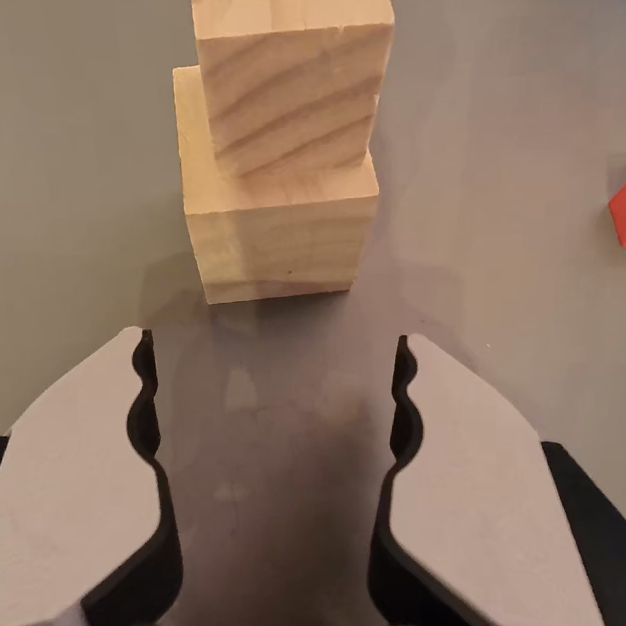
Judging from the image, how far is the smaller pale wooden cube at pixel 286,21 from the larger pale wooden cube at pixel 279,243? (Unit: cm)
Roughly 5.6 cm
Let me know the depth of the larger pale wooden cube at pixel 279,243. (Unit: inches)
Roughly 5.8 in
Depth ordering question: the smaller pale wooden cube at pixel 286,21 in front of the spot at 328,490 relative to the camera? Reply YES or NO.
YES
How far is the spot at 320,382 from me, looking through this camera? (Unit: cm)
Roughly 16.4 cm
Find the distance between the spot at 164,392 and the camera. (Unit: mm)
Roughly 159 mm
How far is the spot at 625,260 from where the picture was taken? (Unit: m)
Roughly 0.193 m
